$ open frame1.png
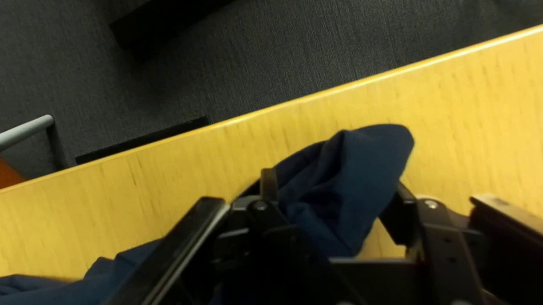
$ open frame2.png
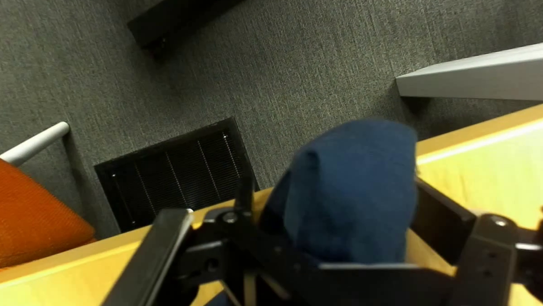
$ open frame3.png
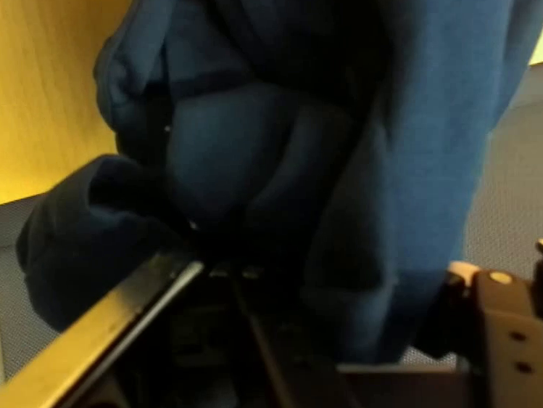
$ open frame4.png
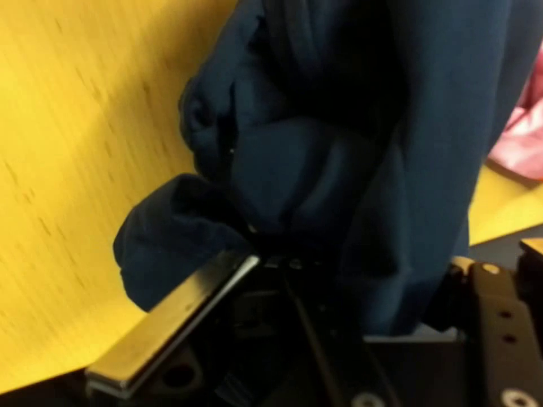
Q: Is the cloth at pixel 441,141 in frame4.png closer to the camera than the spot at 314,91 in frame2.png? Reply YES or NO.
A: YES.
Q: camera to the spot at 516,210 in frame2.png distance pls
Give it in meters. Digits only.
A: 0.154
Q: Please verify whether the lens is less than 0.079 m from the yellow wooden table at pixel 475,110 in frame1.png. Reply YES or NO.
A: NO.
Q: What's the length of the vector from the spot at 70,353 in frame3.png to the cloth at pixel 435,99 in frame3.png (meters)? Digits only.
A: 0.083
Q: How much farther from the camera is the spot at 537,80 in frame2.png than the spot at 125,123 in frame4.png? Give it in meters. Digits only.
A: 0.081
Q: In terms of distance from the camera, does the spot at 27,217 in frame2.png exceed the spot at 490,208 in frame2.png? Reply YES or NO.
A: YES.
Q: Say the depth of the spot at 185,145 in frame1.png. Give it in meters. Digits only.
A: 0.194
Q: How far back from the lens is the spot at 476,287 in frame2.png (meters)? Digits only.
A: 0.075
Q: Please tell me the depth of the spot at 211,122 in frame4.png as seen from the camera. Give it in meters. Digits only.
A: 0.140
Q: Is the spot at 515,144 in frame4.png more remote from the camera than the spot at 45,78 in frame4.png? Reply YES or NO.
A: YES.
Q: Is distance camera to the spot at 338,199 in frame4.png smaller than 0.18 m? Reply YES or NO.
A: YES.
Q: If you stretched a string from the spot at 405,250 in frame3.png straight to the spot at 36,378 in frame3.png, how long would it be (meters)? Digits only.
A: 0.078
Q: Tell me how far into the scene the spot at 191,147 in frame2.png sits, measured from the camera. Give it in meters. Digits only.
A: 0.969
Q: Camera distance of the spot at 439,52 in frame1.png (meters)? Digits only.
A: 0.906
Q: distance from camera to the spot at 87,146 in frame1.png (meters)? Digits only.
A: 1.021
